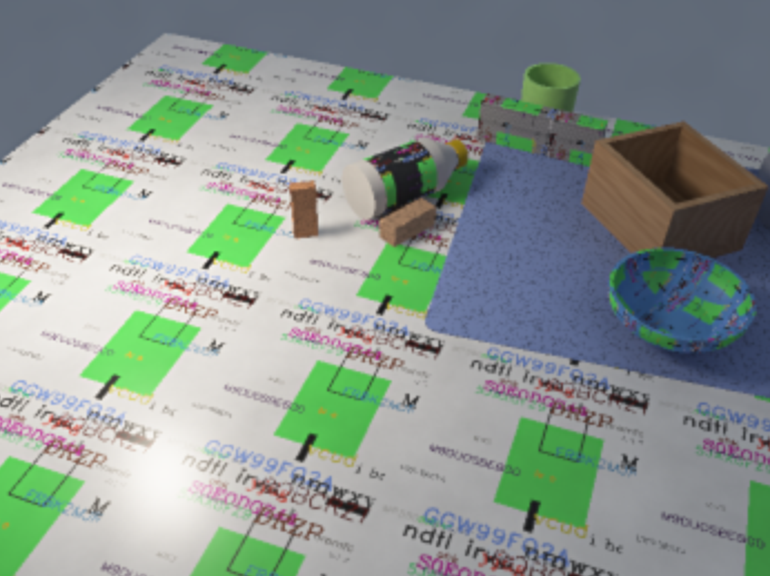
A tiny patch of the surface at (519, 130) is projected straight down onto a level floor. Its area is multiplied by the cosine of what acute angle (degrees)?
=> 90
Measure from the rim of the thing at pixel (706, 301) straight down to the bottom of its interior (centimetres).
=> 3.3
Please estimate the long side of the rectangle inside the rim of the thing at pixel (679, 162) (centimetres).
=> 11.4
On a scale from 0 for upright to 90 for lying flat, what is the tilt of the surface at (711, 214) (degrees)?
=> 1
